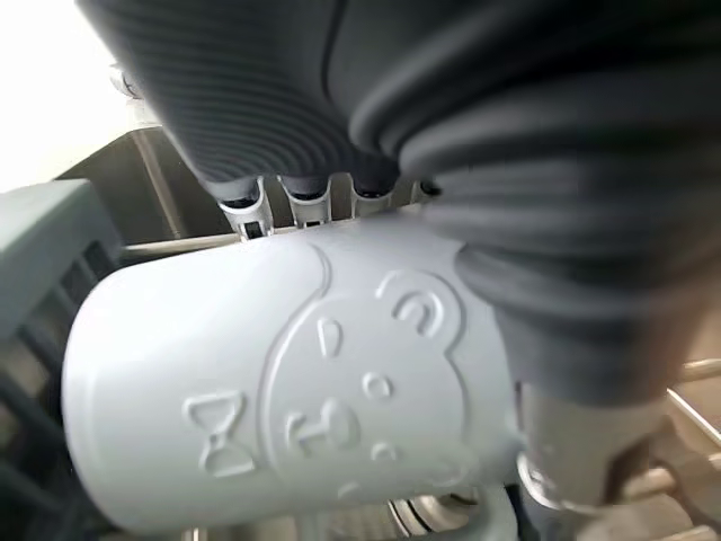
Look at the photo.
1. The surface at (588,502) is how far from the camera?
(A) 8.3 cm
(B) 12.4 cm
A
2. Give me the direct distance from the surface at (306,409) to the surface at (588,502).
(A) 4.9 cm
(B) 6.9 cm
B
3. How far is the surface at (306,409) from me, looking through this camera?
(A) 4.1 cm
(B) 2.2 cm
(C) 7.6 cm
C
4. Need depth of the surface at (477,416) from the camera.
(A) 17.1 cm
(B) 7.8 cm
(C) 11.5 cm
B
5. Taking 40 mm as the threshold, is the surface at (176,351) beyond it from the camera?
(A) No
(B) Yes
B
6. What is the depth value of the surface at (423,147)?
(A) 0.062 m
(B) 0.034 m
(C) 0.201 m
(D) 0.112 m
A
